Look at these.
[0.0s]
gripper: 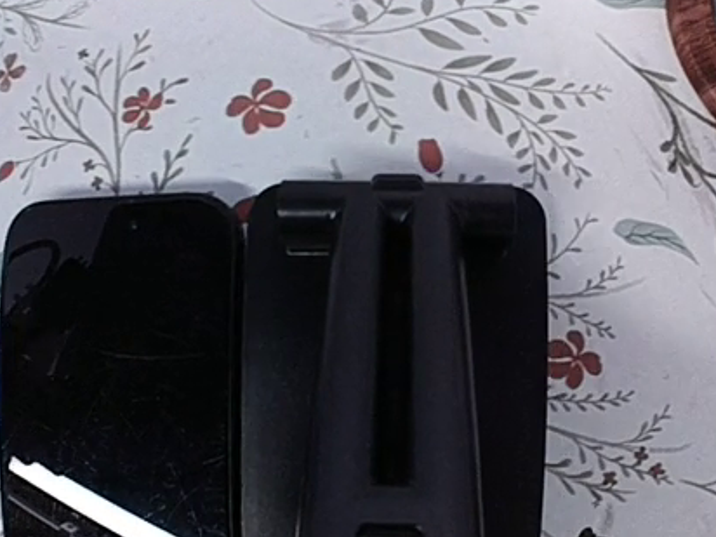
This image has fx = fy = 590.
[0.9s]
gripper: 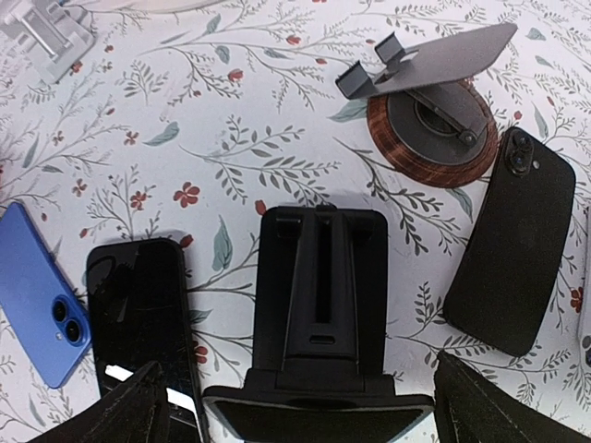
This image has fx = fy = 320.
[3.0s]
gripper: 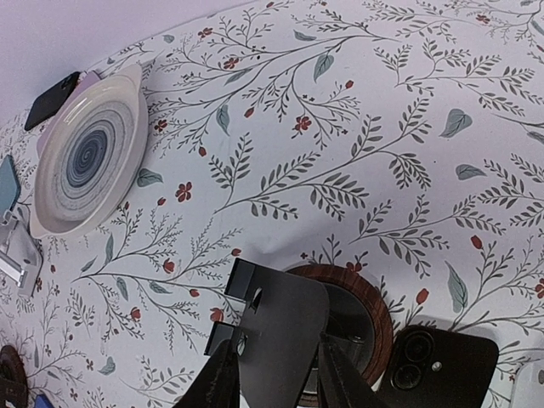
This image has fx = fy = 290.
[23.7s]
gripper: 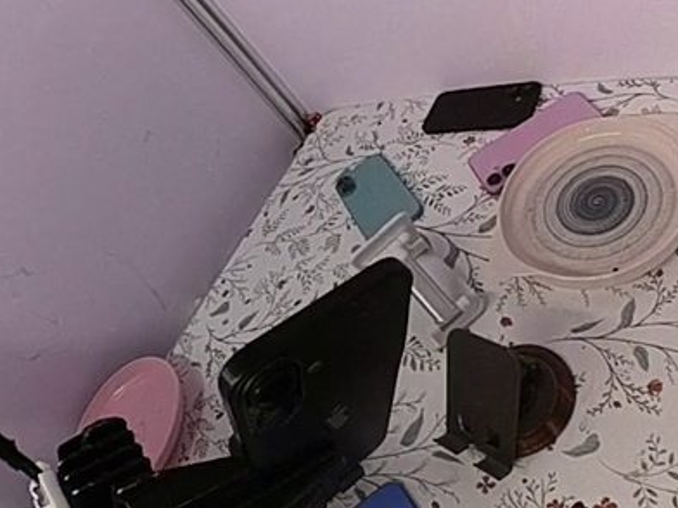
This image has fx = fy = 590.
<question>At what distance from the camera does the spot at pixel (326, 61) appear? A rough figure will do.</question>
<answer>0.80 m</answer>
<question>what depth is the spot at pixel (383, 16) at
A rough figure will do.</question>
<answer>0.67 m</answer>
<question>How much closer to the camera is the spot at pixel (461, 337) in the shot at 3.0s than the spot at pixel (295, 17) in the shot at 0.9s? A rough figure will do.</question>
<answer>0.09 m</answer>
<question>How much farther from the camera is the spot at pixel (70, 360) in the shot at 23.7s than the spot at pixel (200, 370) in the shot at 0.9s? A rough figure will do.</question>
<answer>0.55 m</answer>
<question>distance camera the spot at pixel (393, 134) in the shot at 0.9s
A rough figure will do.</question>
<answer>0.18 m</answer>
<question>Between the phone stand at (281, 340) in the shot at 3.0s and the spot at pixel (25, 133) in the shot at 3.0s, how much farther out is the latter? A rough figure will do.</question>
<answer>0.27 m</answer>
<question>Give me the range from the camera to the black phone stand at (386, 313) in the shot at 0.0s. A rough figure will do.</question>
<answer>0.10 m</answer>
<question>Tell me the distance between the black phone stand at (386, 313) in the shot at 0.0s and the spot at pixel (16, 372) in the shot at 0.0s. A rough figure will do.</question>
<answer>0.11 m</answer>
